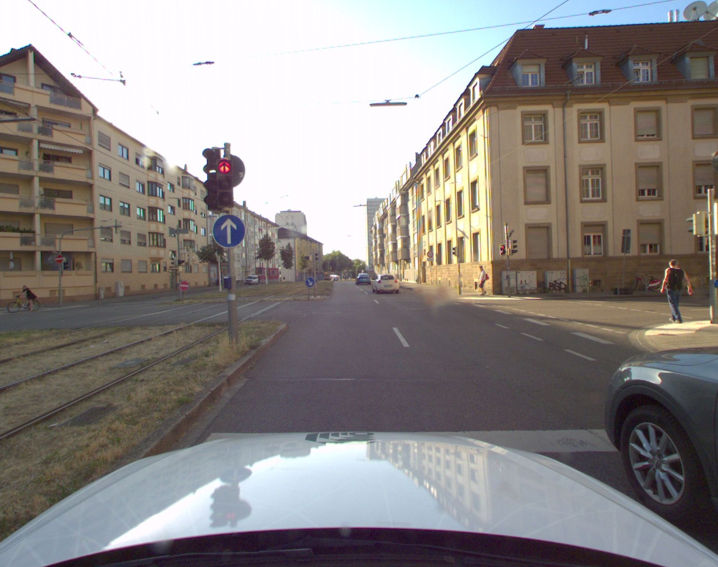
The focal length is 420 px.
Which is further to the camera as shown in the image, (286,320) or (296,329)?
(286,320)

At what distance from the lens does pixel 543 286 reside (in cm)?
2559

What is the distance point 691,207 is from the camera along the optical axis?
84.6 ft

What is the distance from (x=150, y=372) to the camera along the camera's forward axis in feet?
20.8

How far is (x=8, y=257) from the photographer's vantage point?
98.7 feet

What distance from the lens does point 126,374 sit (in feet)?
20.5

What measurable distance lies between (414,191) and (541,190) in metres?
24.2

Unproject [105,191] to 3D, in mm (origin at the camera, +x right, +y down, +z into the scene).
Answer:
(-22791, -8198, 36262)

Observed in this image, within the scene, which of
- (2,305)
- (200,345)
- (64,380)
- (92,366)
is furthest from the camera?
(2,305)

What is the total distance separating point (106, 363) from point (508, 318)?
11158 millimetres

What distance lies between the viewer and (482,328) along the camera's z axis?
11.3 metres

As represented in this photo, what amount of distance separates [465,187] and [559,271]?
8.76 m

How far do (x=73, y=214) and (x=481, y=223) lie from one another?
30.4 meters

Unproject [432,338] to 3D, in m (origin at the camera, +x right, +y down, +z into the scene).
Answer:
(1.66, 1.23, 9.78)

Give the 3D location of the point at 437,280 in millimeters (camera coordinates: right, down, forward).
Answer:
(7111, -290, 38911)

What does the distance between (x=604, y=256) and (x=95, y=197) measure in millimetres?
38592

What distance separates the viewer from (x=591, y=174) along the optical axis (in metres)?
25.8

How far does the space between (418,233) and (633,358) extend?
44.1 m

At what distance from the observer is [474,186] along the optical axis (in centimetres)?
2878

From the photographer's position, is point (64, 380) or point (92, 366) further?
point (92, 366)

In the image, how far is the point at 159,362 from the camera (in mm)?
6894

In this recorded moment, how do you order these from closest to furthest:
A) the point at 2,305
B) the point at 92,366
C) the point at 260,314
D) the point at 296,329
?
the point at 92,366, the point at 296,329, the point at 260,314, the point at 2,305

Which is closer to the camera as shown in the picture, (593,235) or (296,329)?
(296,329)
